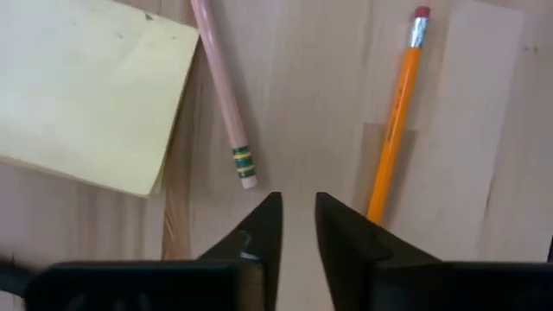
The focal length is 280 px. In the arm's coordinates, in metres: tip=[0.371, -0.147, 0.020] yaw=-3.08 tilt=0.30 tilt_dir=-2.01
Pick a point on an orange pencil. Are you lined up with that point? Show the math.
Orange pencil: at (395, 129)
Where the gripper would land: (289, 190)
Offset right in the image ≈ 0.054 m
Offset up in the image ≈ 0.031 m
Image right, in the arm's axes = (cos(yaw), sin(yaw)) = (cos(-3.08), sin(-3.08)) = (-0.998, -0.062)
Image up, in the arm's axes = (-sin(yaw), cos(yaw)) = (0.062, -0.998)
Move = offset right × image right + offset up × image up = 0.054 × (-0.998, -0.062) + 0.031 × (0.062, -0.998) = (-0.052, -0.034) m
Goal = tip + move = (0.371, -0.147) + (-0.052, -0.034) = (0.319, -0.181) m
Length of the move = √((-0.052)² + (-0.034)²) = 0.062 m
Lined up (within 0.02 m)? 0.062 ≥ 0.02, so no
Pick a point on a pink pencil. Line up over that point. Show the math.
Pink pencil: at (220, 87)
Where the gripper would land: (289, 190)
Offset right in the image ≈ -0.033 m
Offset up in the image ≈ 0.051 m
Image right, in the arm's axes = (cos(yaw), sin(yaw)) = (cos(-3.08), sin(-3.08)) = (-0.998, -0.062)
Image up, in the arm's axes = (-sin(yaw), cos(yaw)) = (0.062, -0.998)
Move = offset right × image right + offset up × image up = -0.033 × (-0.998, -0.062) + 0.051 × (0.062, -0.998) = (0.036, -0.049) m
Goal = tip + move = (0.371, -0.147) + (0.036, -0.049) = (0.407, -0.196) m
Length of the move = √(0.036² + (-0.049)²) = 0.061 m
Lined up before moving (within 0.02 m)? 0.061 ≥ 0.02, so no
